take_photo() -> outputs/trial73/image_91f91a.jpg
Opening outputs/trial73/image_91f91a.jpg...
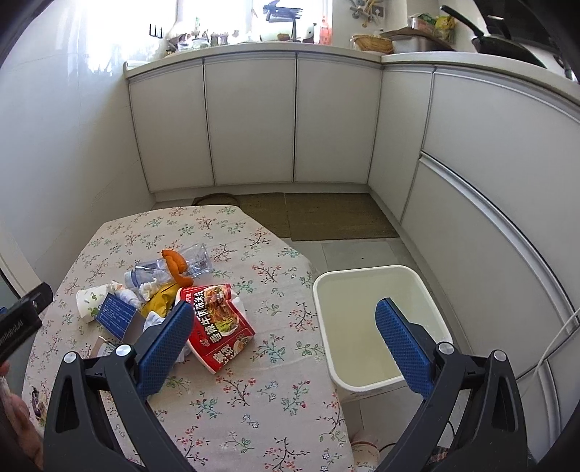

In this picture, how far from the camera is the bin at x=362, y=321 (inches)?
about 19.9 inches
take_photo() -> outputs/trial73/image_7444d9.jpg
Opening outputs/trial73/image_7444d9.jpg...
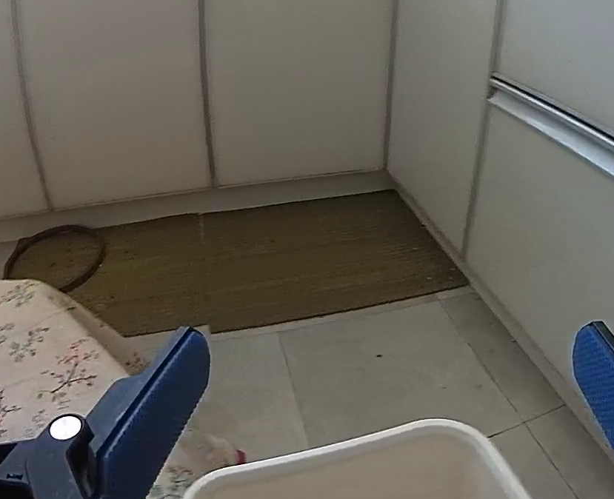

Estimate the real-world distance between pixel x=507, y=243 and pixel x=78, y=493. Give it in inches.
about 24.9 inches
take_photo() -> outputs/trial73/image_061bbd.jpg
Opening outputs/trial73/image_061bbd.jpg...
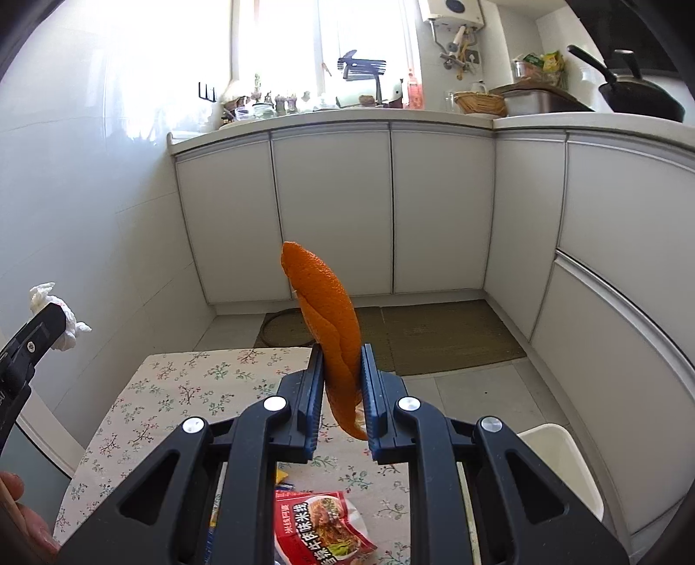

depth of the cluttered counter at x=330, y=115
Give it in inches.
about 28.7 inches
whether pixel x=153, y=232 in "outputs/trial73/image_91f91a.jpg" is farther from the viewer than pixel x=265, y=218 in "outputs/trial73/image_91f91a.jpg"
no
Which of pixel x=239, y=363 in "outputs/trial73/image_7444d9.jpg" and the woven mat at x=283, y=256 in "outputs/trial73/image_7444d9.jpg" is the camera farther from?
the woven mat at x=283, y=256 in "outputs/trial73/image_7444d9.jpg"
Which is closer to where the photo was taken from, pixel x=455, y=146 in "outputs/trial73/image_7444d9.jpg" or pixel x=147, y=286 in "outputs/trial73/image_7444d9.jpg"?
pixel x=455, y=146 in "outputs/trial73/image_7444d9.jpg"
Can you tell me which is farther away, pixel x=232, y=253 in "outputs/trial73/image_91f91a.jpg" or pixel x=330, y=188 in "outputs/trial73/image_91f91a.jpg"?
pixel x=330, y=188 in "outputs/trial73/image_91f91a.jpg"
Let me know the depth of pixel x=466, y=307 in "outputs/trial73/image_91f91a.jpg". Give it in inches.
about 17.2 inches
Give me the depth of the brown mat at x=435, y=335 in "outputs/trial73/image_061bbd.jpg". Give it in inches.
about 36.4 inches
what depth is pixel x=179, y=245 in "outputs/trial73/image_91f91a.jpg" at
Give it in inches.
about 17.7 inches
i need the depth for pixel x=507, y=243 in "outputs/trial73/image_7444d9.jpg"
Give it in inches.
about 23.7 inches
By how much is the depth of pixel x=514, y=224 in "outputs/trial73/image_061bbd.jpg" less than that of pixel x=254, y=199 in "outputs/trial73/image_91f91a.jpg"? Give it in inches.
14.7 inches
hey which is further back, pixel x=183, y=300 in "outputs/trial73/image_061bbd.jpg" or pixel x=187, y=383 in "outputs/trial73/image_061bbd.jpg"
pixel x=183, y=300 in "outputs/trial73/image_061bbd.jpg"
